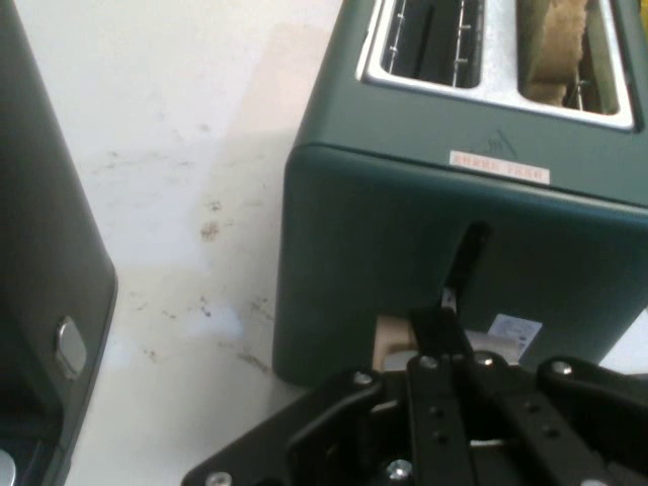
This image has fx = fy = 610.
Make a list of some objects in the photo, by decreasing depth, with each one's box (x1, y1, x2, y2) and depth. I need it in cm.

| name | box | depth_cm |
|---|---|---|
| bread slice | [518, 0, 588, 105] | 20.1 |
| green toaster | [273, 0, 648, 386] | 18.3 |

